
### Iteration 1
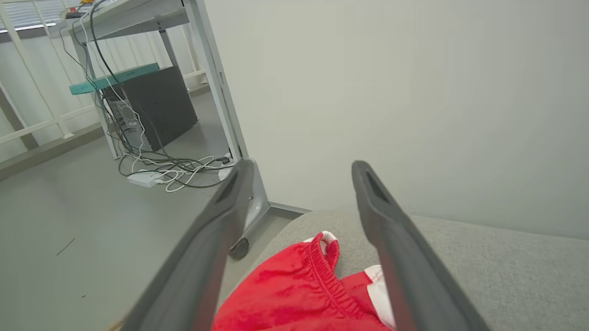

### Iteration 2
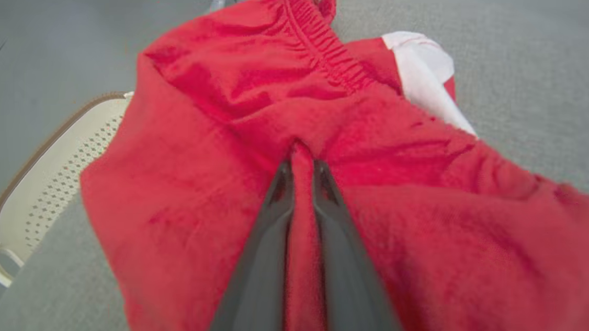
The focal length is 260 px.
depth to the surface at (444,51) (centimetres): 15.0
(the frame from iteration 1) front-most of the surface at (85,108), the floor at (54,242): floor at (54,242)
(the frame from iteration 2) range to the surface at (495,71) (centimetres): 13.7
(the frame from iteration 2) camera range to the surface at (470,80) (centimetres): 13.7
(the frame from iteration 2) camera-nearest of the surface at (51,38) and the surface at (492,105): surface at (492,105)
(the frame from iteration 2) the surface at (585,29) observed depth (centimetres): 15.2
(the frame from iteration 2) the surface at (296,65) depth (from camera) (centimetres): 14.5
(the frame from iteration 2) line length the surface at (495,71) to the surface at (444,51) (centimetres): 3.1
